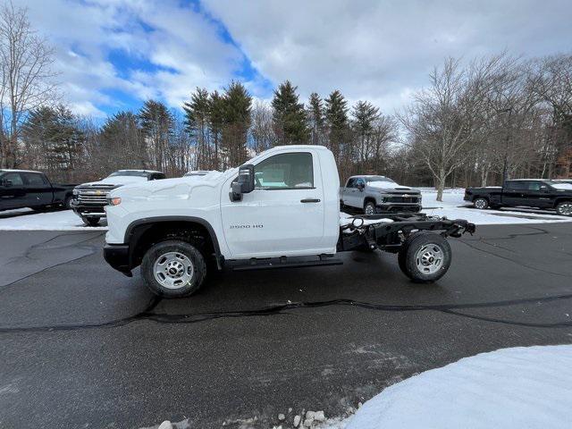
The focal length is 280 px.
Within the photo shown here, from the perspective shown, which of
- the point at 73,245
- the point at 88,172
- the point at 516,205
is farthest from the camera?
the point at 88,172

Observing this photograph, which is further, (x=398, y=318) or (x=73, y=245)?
(x=73, y=245)

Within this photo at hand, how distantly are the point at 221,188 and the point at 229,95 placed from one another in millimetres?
32899

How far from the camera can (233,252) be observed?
3.98m

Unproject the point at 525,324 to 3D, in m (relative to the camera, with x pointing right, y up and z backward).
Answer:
(2.95, -1.35, -3.38)

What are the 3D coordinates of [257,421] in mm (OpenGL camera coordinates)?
(-204, -1502, -2000)

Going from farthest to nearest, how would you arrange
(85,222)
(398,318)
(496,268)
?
1. (85,222)
2. (496,268)
3. (398,318)

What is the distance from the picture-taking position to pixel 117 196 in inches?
152

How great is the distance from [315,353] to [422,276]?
2729mm

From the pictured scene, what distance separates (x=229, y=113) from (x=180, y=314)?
3182 centimetres

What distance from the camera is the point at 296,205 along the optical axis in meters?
3.96

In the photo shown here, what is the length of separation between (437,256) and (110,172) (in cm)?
3572

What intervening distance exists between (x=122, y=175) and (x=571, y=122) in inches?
1925

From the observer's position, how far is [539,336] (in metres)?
3.12

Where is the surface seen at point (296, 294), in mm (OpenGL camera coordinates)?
(159, -1237, -4262)

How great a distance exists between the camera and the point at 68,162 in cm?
3375

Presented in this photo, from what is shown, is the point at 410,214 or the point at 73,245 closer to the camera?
the point at 410,214

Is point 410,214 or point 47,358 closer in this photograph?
point 47,358

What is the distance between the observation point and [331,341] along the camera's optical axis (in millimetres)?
3014

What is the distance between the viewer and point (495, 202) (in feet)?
53.5

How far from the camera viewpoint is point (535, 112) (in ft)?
100

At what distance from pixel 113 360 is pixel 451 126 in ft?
73.7

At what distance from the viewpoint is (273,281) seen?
4.80 m
